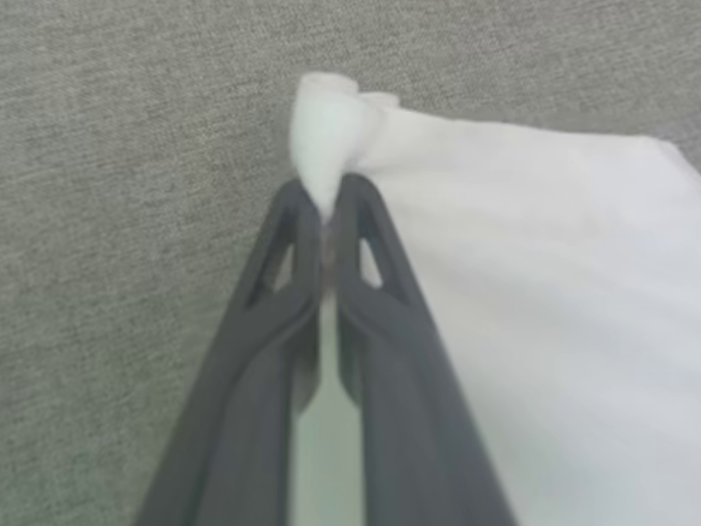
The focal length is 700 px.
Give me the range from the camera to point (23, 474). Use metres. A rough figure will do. I'd estimate 0.15 m.
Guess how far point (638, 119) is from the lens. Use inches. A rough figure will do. Somewhere near 7 in.
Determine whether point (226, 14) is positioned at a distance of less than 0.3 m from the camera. Yes.
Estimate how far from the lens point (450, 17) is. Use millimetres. Around 190 mm.
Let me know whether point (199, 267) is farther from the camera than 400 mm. No.
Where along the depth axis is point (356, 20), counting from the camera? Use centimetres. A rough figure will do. Looks like 19 cm.
